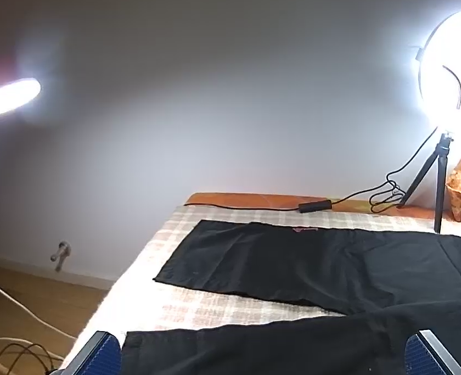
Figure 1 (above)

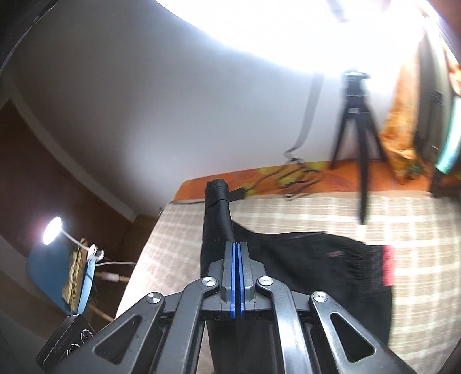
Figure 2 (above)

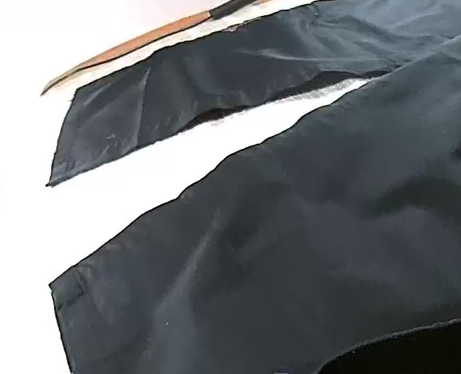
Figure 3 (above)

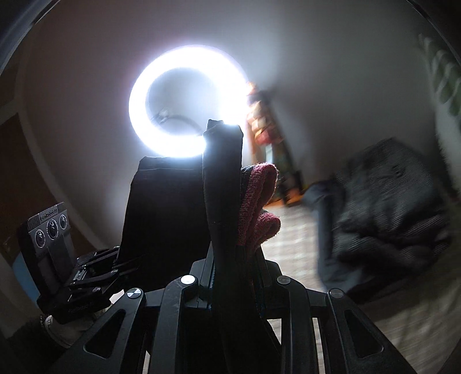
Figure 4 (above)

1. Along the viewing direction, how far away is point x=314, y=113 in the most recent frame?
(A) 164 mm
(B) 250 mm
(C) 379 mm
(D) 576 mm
(C) 379 mm
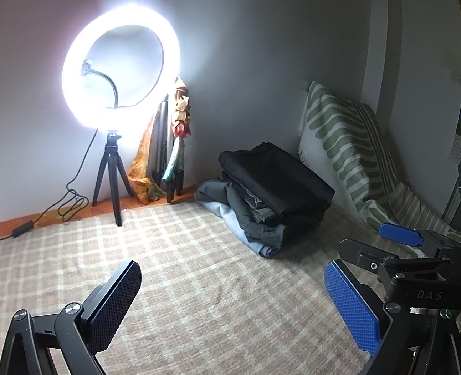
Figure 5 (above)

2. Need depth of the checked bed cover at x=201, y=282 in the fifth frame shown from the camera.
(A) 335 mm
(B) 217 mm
(A) 335 mm
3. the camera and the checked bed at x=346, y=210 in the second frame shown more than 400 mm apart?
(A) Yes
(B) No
(B) No
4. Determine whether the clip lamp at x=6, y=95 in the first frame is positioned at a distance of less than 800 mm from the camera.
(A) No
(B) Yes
(B) Yes
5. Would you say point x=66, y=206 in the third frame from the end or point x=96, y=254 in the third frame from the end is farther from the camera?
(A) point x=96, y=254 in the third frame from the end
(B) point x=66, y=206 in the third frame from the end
(B) point x=66, y=206 in the third frame from the end
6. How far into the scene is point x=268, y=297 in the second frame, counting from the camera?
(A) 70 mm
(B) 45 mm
(A) 70 mm
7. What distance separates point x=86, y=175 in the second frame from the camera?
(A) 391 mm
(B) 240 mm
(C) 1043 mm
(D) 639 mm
(C) 1043 mm
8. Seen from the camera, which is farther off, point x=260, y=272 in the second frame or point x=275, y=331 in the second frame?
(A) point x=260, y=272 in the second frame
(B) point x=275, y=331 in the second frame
(A) point x=260, y=272 in the second frame
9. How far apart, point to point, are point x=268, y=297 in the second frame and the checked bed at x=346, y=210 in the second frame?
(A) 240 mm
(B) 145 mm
(A) 240 mm
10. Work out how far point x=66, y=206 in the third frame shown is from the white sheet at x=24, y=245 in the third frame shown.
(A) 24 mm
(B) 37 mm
(B) 37 mm
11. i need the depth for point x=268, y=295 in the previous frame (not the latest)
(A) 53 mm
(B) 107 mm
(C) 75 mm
(C) 75 mm
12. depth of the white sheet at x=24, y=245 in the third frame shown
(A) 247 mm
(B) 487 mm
(A) 247 mm
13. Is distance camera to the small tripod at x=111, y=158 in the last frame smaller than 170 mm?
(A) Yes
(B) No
(B) No
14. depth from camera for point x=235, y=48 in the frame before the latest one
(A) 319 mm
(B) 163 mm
(A) 319 mm
